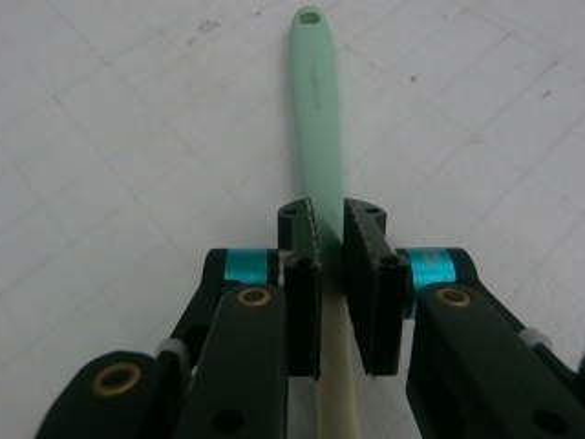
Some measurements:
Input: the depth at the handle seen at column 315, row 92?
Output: 13.9 centimeters
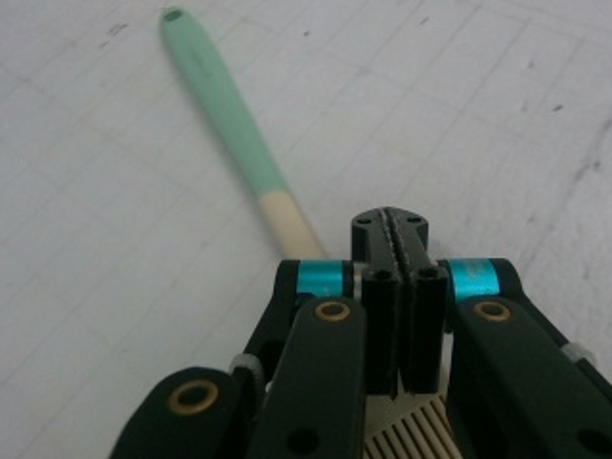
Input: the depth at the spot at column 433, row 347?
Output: 7.5 centimeters
